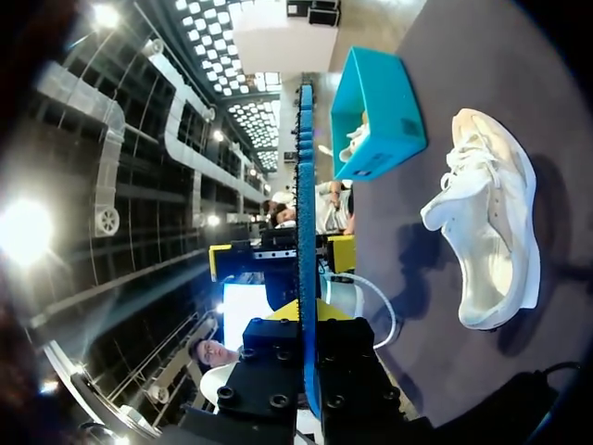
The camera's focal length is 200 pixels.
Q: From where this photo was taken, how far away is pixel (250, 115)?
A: approx. 665.7 cm
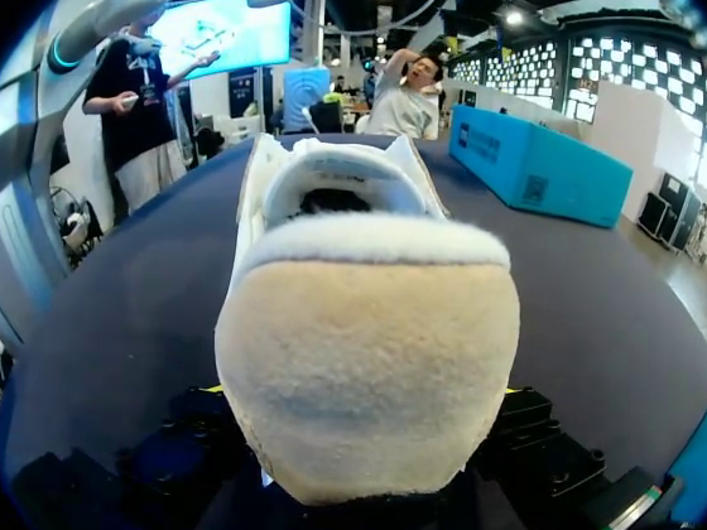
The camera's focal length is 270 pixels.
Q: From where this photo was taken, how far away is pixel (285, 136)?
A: approx. 80.4 cm
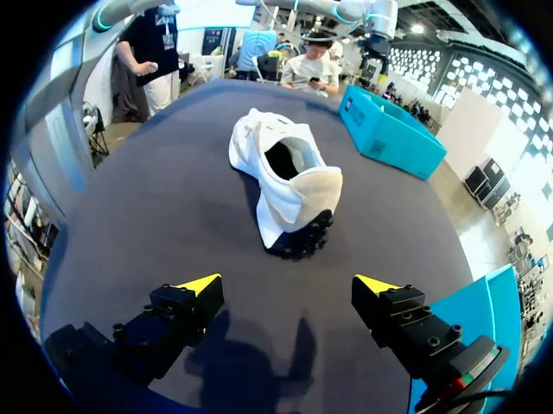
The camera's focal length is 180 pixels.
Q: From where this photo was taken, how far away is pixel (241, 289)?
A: approx. 19.1 cm
